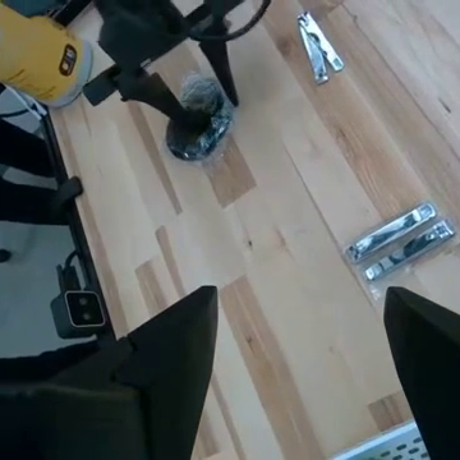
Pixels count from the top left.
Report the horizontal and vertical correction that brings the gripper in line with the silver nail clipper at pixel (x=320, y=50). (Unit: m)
Right: 0.045 metres / up: 0.080 metres
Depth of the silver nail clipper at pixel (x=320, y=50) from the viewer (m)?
0.411 metres
